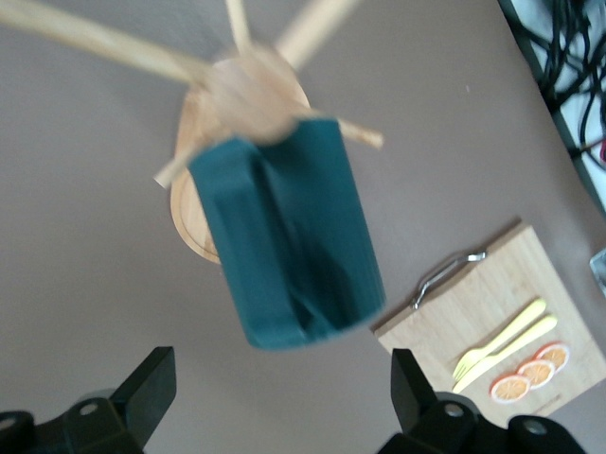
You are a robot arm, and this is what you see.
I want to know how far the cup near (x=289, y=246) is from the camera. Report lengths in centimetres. 14.4 centimetres
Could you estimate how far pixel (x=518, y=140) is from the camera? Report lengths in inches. 16.7 inches
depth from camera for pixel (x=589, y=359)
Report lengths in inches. 21.7 inches
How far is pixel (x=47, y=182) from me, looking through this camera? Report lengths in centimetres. 36.7 centimetres
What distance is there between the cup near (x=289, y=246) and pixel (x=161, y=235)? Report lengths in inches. 11.8 inches
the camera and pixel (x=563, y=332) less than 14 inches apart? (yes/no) no
